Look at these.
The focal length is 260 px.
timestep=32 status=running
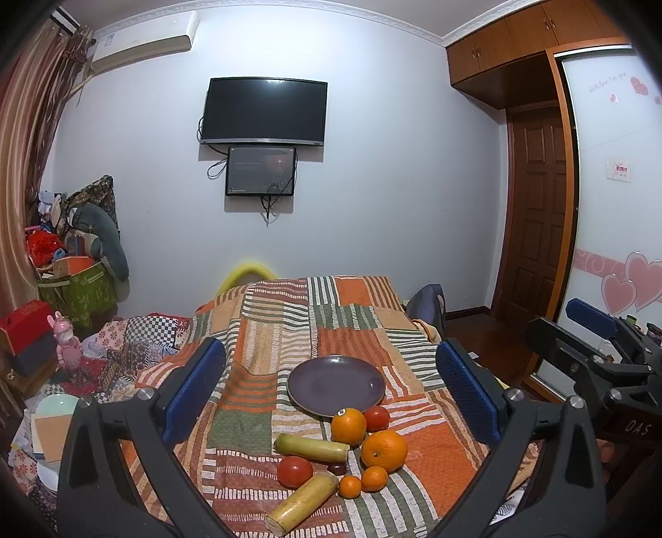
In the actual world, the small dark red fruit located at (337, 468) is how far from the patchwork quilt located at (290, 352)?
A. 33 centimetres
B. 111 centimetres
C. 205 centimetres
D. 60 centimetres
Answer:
A.
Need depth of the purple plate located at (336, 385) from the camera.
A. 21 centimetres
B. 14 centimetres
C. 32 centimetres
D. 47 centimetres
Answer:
D.
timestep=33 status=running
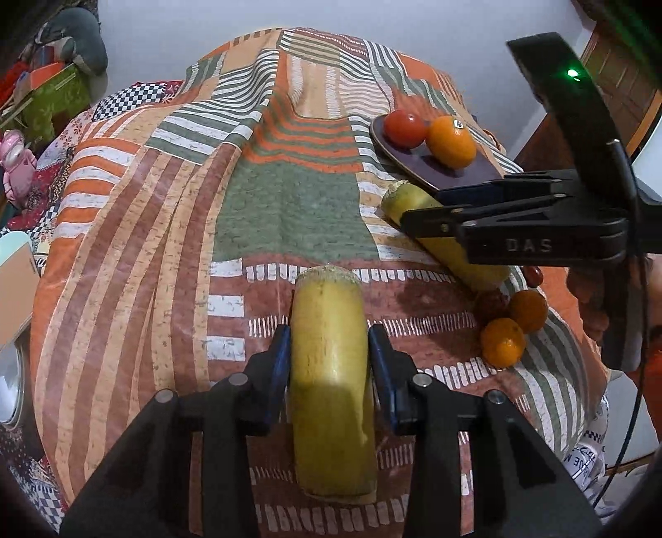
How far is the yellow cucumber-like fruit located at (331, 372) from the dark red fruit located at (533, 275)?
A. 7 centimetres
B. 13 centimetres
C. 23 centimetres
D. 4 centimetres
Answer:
C.
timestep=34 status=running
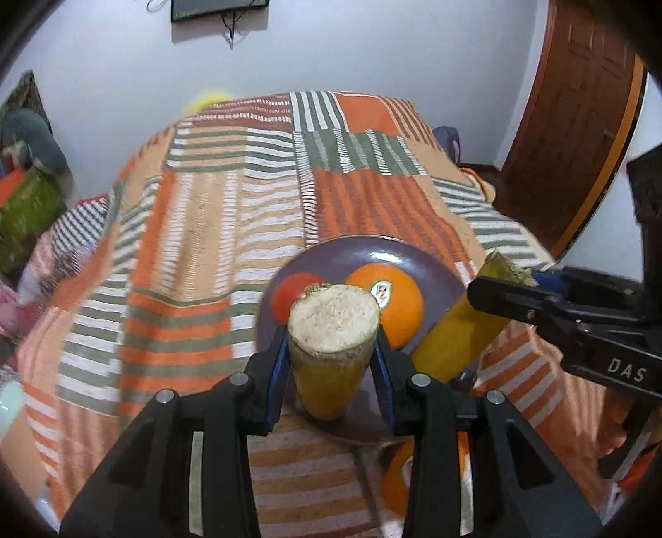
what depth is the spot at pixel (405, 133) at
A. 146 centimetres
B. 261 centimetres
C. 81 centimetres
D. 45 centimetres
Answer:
D.
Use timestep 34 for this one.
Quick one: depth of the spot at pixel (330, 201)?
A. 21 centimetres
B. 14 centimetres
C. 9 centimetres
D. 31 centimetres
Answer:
D.
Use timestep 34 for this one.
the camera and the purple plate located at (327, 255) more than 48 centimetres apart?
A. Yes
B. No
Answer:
B.
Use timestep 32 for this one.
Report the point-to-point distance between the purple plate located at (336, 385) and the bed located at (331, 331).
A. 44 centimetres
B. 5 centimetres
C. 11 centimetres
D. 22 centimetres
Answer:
D.
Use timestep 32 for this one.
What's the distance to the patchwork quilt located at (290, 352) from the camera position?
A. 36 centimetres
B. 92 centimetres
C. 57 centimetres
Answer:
C.
